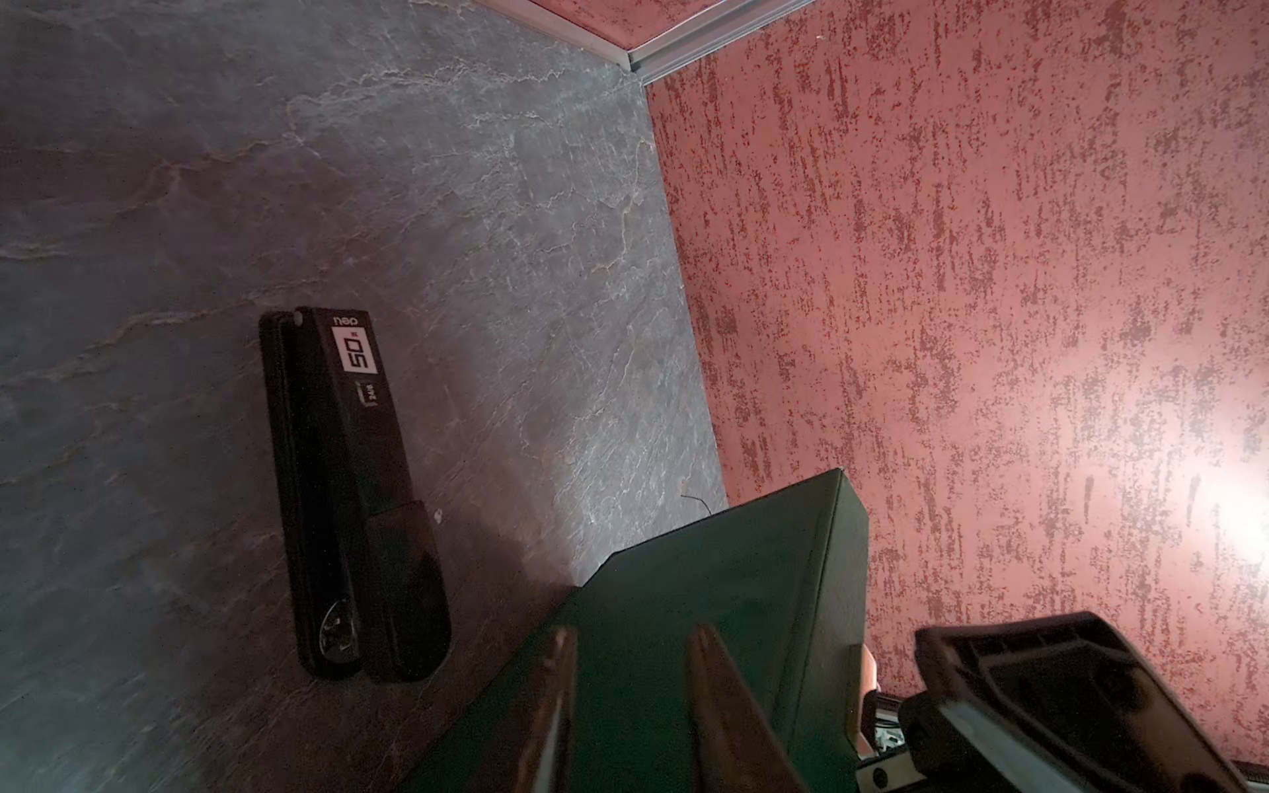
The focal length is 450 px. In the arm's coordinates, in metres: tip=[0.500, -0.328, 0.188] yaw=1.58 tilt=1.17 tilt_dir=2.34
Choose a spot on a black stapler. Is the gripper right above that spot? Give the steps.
Black stapler: at (367, 587)
Where the gripper would land: (262, 577)
Error right in the image ≈ 0.016 m
Error up in the image ≈ -0.002 m
Image right, in the arm's axes = (cos(yaw), sin(yaw)) = (cos(1.58), sin(1.58)) = (-0.009, 1.000)
Image up, in the arm's axes = (-sin(yaw), cos(yaw)) = (-1.000, -0.009)
Move = error right × image right + error up × image up = 0.016 × (-0.009, 1.000) + (-0.002) × (-1.000, -0.009) = (0.002, 0.016) m
New position = tip + move = (0.500, -0.328) + (0.002, 0.016) = (0.502, -0.312) m
Length of the move = √(0.002² + 0.016²) = 0.016 m
Lined up (within 0.02 m)? 0.016 < 0.02, so yes
